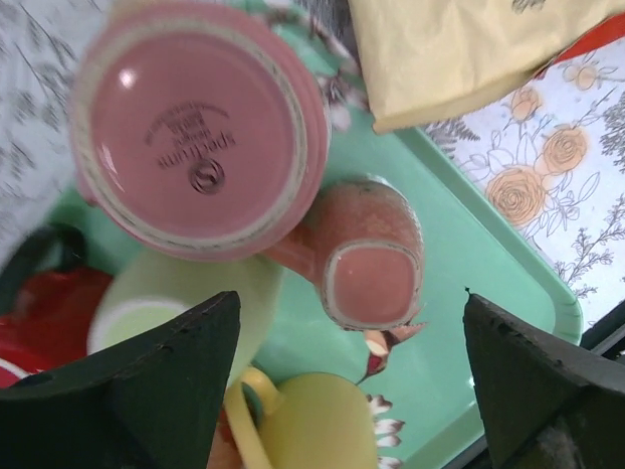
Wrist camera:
In this shot, which object is closer to the gripper's fingertips, the mint-green plastic tray seen at [481, 259] or the handle seen at [52, 233]?
[1] the mint-green plastic tray [2] the handle
[1]
State whether the pink ghost-patterned cup seen at [354, 249] lies to the right or left of the handle seen at [52, 233] as seen in the image.
[1] right [2] left
[1]
To end up at the pink ghost-patterned cup seen at [354, 249], does the mint-green plastic tray seen at [481, 259] have to move farther from the camera or closer to it?
[1] closer [2] farther
[1]
